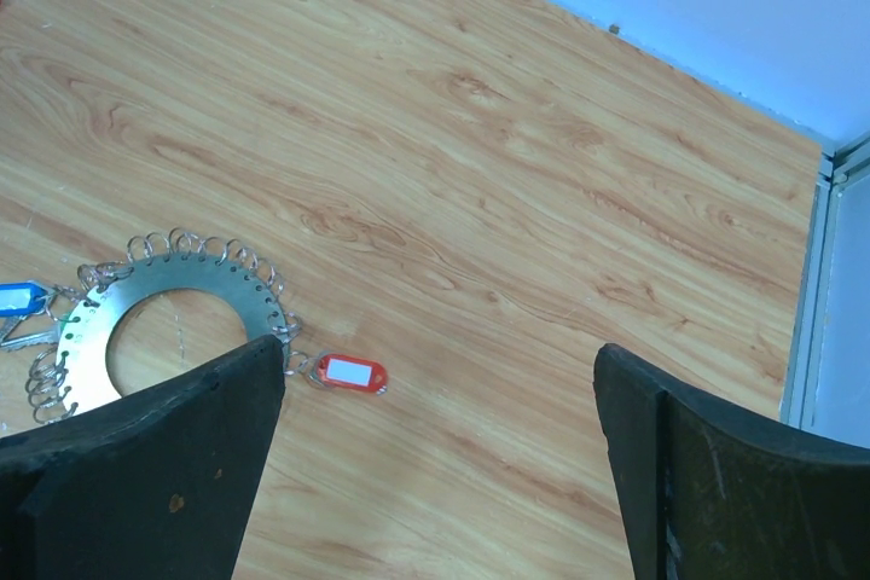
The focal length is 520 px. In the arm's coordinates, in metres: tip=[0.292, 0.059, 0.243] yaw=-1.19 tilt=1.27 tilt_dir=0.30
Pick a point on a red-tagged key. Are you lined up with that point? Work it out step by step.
Red-tagged key: pixel (344, 371)
Where the gripper would land if it went straight down: (376, 436)
Offset right in the picture ~ -0.026 m
Offset up in the picture ~ 0.044 m
Picture right, in the arm's axes = (cos(yaw), sin(yaw)) = (cos(-1.19), sin(-1.19)) = (0.372, -0.928)
Picture up, in the arm's axes = (-sin(yaw), cos(yaw)) = (0.928, 0.372)
Move = offset right * picture right + offset up * picture up = -0.026 * (0.372, -0.928) + 0.044 * (0.928, 0.372) = (0.031, 0.040) m
Goal = tip + move = (0.292, 0.059) + (0.031, 0.040) = (0.323, 0.099) m
Length of the move = sqrt(0.031**2 + 0.040**2) = 0.051 m
Lined up (within 0.02 m)? 0.051 >= 0.02, so no
